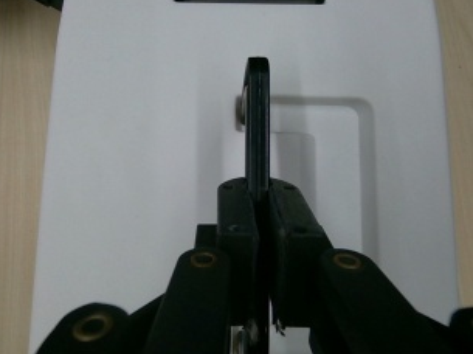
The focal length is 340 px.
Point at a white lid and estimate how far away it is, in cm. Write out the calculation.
Position in the image: (148, 148)
Endpoints: (43, 175), (447, 148)
Size in the image = sqrt((447 - 43)^2 + (175 - 148)^2) = 405 px
True size: about 16.2 cm
Depth = focal length * true size / size in the image = 340 * 16.2 / 405 = 13.6 cm
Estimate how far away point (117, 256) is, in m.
0.134
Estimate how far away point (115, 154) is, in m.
0.137
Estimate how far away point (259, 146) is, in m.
0.097
